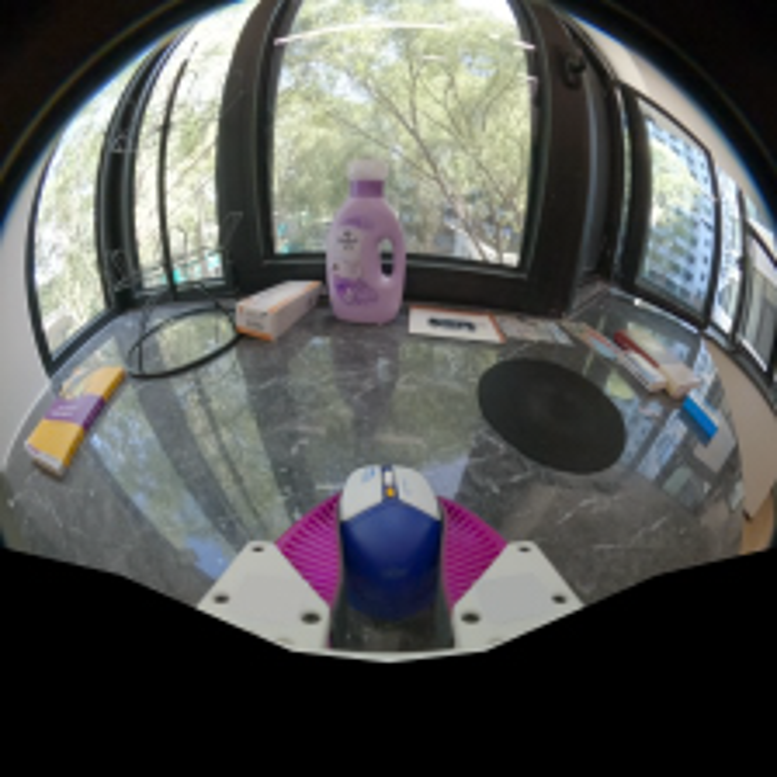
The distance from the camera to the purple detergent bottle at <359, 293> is 19 inches.
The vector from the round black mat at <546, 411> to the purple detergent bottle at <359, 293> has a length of 13 inches.
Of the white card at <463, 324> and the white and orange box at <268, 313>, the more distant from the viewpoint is the white card.
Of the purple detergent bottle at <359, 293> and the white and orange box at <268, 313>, the white and orange box is less tall.
